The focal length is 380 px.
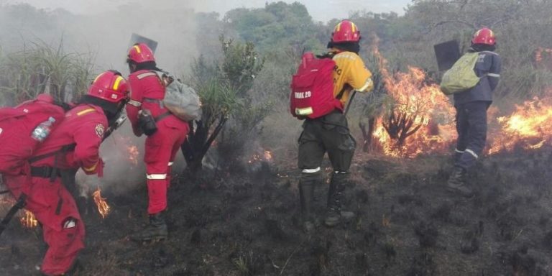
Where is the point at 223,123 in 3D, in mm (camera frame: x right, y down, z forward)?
(-783, -221, 5684)

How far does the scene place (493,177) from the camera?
6230 millimetres

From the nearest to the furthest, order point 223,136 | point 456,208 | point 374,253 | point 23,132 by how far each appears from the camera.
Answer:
point 23,132 < point 374,253 < point 456,208 < point 223,136

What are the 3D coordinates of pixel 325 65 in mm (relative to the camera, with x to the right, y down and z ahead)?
(519, -769, 3988)

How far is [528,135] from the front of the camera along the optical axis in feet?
26.1

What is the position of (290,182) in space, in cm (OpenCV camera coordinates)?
(21, 67, 577)

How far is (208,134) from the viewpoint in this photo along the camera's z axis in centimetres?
582

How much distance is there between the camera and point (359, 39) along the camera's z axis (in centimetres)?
421

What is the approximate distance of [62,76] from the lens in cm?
456

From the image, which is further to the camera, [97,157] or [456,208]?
[456,208]

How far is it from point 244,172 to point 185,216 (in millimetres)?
1771

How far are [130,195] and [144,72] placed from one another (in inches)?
73.0

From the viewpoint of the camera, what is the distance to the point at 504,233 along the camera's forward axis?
431cm

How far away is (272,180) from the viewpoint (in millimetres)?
5965

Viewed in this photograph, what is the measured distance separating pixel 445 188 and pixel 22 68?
5885mm

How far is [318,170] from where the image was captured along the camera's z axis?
4.38 m

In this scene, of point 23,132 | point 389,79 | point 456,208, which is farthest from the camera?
point 389,79

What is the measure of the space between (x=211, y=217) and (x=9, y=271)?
80.6 inches

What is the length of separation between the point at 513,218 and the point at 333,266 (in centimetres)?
260

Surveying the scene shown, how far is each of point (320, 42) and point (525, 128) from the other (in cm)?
1942

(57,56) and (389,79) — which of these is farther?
(389,79)

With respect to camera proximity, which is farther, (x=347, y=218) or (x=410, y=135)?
(x=410, y=135)

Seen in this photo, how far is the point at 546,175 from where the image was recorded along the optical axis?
20.6 feet
